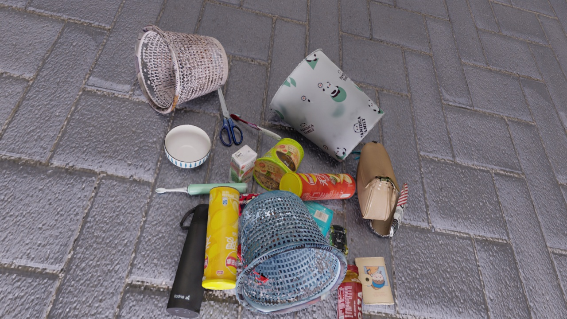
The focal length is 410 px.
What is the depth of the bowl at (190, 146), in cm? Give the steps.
Edges: (163, 146), (211, 146)
True size across the line of sight ≈ 12.1 cm
Size in the image = 211 − 163 = 48 px
Distance from the camera = focal length × true size / size in the image = 410 × 12.1 / 48 = 103.4 cm
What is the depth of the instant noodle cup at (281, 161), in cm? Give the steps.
Edges: (298, 142), (258, 183)
True size across the line of sight ≈ 15.2 cm
Size in the image = √((298 − 258)² + (183 − 142)²) = 57 px
Distance from the camera = focal length × true size / size in the image = 410 × 15.2 / 57 = 109.3 cm
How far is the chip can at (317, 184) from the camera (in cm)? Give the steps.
Edges: (279, 185), (356, 187)
True size across the line of sight ≈ 19.3 cm
Size in the image = √((356 − 279)² + (187 − 185)²) = 77 px
Distance from the camera = focal length × true size / size in the image = 410 × 19.3 / 77 = 102.8 cm
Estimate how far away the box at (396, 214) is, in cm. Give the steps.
Edges: (408, 187), (370, 228)
True size across the line of sight ≈ 15.0 cm
Size in the image = √((408 − 370)² + (228 − 187)²) = 56 px
Distance from the camera = focal length × true size / size in the image = 410 × 15.0 / 56 = 109.8 cm
